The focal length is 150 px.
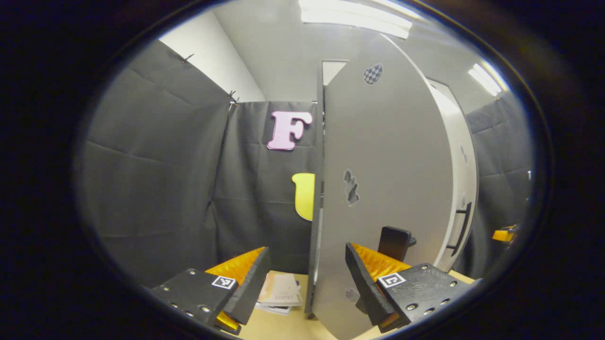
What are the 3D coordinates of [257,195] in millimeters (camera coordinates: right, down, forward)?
(-278, 165, 870)

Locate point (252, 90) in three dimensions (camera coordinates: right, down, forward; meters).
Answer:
(-0.712, -1.274, 1.728)

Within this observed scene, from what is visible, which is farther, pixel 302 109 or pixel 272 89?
pixel 272 89

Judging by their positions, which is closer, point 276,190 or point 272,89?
point 276,190

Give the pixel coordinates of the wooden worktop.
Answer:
[283, 326]

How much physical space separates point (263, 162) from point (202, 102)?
0.633 m

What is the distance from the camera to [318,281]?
29.5 centimetres

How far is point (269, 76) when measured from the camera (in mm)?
1717

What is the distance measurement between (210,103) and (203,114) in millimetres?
128

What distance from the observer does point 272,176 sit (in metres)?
0.903

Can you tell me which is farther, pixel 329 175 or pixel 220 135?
pixel 220 135

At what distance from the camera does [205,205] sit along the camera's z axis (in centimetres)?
76.0

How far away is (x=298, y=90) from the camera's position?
205.8cm

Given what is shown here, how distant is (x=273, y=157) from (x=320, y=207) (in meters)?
0.671

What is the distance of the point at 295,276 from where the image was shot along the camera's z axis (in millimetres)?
687

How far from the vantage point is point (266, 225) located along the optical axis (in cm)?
83.1

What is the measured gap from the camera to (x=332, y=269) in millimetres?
248

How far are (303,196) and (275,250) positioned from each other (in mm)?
422
